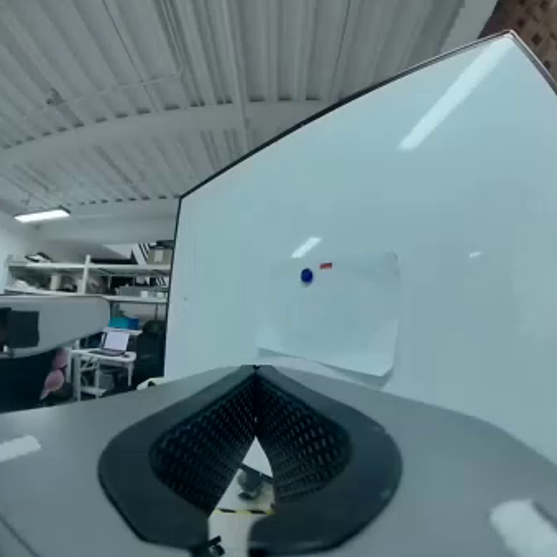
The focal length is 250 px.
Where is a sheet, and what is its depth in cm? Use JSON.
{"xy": [352, 313], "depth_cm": 41.9}
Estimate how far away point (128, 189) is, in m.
3.155
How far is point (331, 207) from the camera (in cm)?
50.0
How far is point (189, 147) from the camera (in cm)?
239.1
